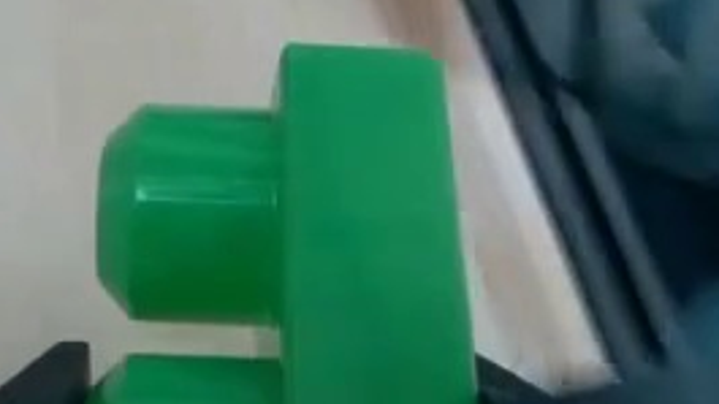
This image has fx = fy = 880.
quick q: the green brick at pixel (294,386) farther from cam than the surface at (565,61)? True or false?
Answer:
false
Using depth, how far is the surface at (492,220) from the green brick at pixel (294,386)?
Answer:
10.6 cm
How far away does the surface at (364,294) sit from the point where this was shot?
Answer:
9.1 cm
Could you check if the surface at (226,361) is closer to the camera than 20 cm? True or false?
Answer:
true
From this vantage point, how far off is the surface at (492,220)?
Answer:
18.6 cm
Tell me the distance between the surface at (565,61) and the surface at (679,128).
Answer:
2.9 cm
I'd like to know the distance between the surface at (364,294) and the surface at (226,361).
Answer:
1.6 cm
